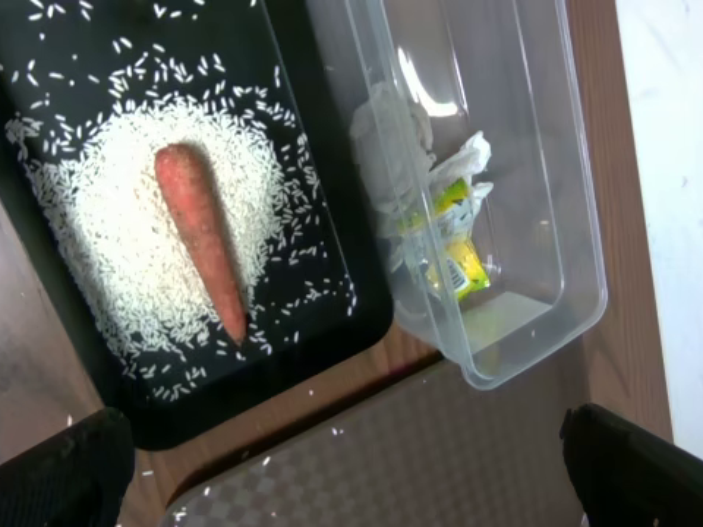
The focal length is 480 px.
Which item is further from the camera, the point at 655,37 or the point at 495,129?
the point at 655,37

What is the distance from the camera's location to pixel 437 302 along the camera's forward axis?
0.990ft

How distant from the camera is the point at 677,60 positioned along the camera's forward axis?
423mm

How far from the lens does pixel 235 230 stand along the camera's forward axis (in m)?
0.310

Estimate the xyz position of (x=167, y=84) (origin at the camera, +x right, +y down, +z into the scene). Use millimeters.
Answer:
(-110, -108, 283)

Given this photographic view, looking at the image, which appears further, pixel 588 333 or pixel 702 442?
pixel 702 442

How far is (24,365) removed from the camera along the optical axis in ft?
0.896

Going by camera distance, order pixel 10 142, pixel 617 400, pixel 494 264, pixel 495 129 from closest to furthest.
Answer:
pixel 10 142
pixel 495 129
pixel 494 264
pixel 617 400

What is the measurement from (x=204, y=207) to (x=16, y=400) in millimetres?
158

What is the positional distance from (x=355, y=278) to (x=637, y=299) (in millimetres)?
348

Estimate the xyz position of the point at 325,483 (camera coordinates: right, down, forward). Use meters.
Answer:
(-0.020, 0.172, 0.369)

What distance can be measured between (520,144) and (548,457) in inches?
12.68

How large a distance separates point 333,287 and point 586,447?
272 mm

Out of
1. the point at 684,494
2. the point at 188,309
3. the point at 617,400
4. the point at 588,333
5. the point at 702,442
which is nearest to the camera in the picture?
the point at 684,494

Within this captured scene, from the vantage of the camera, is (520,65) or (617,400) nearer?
(520,65)

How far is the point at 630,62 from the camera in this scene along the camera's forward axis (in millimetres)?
457

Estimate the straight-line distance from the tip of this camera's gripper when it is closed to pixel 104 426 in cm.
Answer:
4.4

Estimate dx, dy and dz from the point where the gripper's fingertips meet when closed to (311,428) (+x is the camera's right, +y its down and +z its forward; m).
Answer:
(-0.028, 0.091, 0.265)

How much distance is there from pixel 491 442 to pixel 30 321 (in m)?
0.385

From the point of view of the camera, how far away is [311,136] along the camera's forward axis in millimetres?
327

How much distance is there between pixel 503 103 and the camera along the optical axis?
13.86 inches

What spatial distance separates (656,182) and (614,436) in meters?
0.494

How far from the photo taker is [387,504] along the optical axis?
15.70 inches

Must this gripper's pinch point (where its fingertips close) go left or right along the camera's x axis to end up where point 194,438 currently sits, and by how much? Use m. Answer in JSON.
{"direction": "left", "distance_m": 0.096}

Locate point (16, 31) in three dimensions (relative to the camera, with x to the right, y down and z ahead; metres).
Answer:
(-0.178, -0.123, 0.248)

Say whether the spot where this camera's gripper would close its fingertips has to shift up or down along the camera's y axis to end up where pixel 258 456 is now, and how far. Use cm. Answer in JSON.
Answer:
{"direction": "down", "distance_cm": 10.6}

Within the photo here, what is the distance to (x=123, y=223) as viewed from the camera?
0.281 meters
